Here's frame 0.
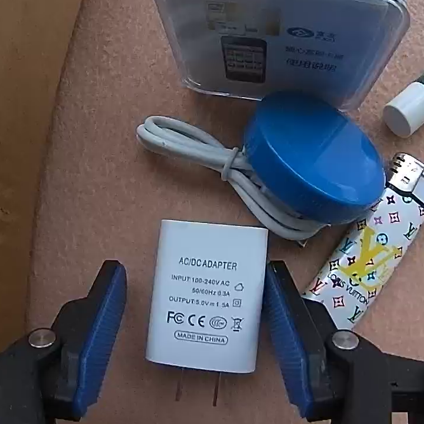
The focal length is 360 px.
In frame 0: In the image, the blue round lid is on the right.
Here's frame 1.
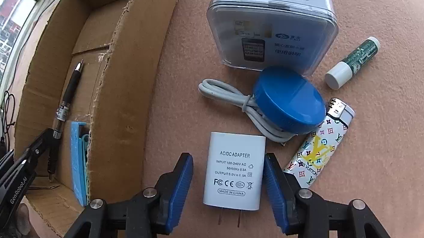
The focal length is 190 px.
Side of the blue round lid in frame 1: right.
